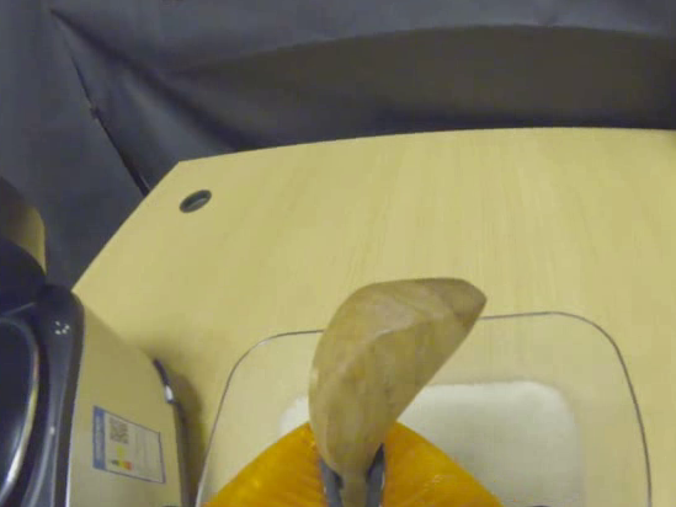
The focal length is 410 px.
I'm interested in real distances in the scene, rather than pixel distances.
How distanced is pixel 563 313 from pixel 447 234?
15.0 centimetres

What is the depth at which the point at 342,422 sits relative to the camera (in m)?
0.094

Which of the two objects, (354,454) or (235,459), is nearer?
(354,454)

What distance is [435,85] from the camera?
523 mm

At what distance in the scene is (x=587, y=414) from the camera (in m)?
0.214

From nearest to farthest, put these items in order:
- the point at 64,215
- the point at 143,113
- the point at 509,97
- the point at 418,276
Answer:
1. the point at 418,276
2. the point at 509,97
3. the point at 143,113
4. the point at 64,215

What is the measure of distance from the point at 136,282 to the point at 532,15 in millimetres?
647

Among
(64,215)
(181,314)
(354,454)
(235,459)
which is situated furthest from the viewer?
(64,215)

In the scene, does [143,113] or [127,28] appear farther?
[143,113]

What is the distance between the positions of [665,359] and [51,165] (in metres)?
1.171

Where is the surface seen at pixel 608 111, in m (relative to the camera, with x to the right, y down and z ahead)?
(0.372, -0.231, 0.437)

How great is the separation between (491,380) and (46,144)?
3.425ft

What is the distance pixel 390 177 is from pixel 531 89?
247mm

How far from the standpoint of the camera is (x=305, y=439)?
119 millimetres

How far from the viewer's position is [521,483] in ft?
0.635

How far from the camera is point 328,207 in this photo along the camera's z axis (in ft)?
1.616

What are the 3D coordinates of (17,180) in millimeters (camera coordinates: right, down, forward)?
(-808, -223, 762)

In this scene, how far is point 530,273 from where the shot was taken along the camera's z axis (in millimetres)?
326

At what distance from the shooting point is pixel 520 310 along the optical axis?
301 millimetres

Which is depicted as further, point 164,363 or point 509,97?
point 509,97

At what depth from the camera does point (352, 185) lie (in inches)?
20.30

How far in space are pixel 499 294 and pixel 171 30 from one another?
2.339 feet

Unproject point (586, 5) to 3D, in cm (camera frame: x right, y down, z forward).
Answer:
(29.4, -34.7, 32.8)
